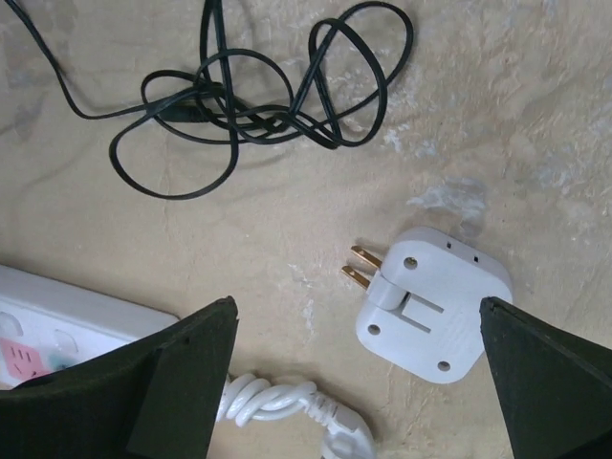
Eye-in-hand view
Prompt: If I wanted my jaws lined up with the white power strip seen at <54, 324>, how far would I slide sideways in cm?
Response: 17.9 cm left, roughly.

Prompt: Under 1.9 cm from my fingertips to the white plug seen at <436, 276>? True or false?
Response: false

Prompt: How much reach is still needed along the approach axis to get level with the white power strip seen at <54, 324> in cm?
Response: 4.4 cm more.

